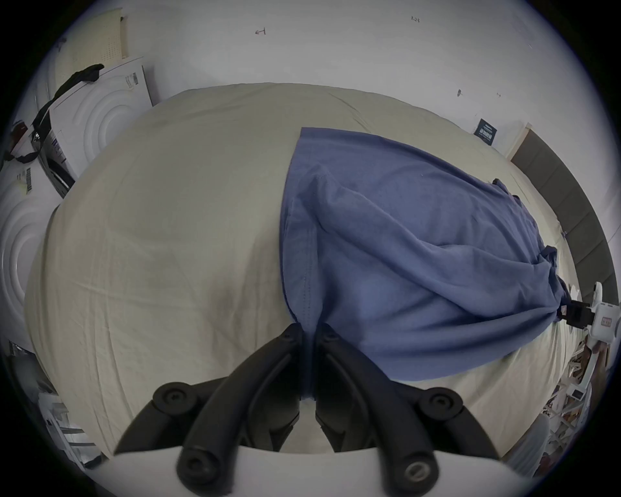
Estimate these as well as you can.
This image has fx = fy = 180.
sensor-to-spot at pixel (352, 254) distance: 14.5 centimetres.
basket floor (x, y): No basket floor in this image.
pixel of the hem cloth: (307, 313)
